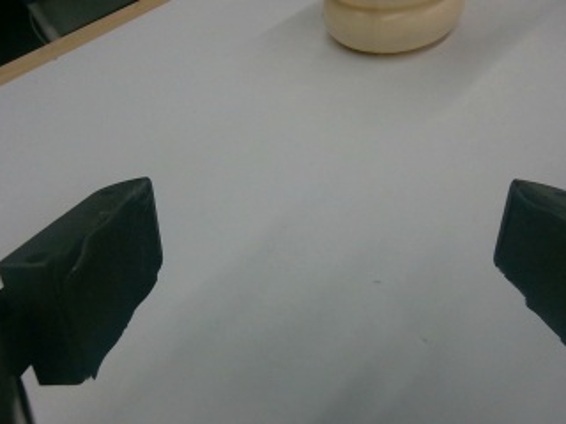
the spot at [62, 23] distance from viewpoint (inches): 61.0
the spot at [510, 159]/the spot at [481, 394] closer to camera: spot at [481, 394]
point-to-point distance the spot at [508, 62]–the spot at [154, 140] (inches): 9.6
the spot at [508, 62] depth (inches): 9.8
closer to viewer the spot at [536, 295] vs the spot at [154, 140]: spot at [536, 295]
